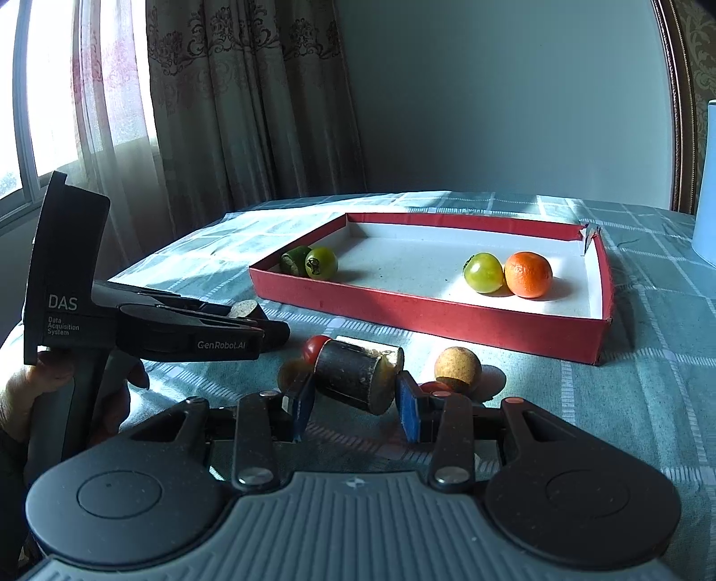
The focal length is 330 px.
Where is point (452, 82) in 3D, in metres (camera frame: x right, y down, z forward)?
(0.344, -0.754, 0.967)

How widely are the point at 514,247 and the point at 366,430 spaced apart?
275 millimetres

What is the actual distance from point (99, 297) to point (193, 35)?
1076 mm

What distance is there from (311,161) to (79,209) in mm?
1232

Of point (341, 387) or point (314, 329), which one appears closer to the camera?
point (341, 387)

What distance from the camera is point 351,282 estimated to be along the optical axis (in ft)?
1.09

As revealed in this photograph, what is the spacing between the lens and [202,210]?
1.00m

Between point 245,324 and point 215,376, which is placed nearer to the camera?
point 245,324

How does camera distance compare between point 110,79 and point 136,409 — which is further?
point 110,79

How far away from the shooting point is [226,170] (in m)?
0.96

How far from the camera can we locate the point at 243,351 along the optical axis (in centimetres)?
18.1

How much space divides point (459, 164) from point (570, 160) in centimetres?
41.1

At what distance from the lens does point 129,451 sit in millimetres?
55

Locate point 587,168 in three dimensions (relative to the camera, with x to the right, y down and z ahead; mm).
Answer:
(735, -406, 810)

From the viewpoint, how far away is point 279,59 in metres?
0.93

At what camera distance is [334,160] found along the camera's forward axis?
130.4 centimetres

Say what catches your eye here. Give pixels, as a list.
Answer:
- window (40,98)

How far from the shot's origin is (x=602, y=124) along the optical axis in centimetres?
70.6
